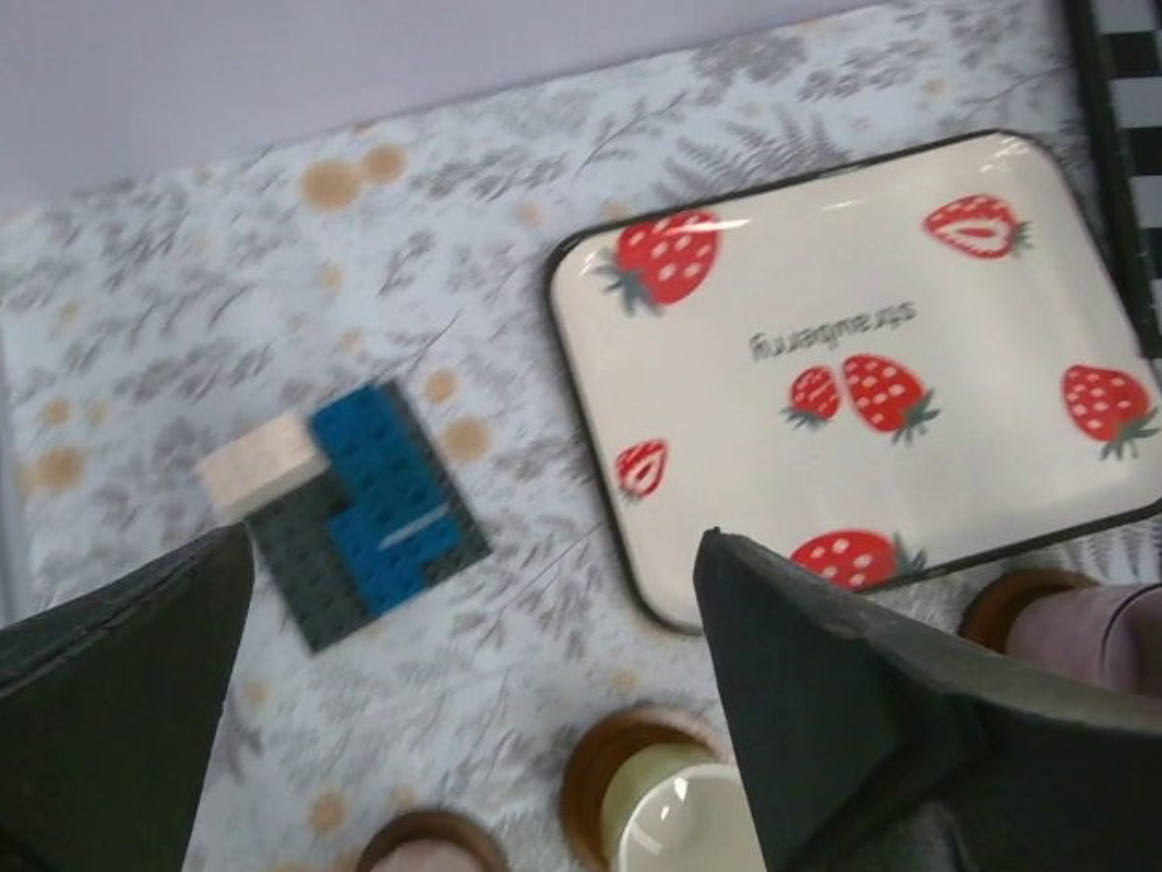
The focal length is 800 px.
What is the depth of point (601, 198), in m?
0.536
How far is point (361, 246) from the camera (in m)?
0.533
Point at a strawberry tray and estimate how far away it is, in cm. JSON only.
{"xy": [871, 392], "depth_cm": 50.2}
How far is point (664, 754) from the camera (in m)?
0.396
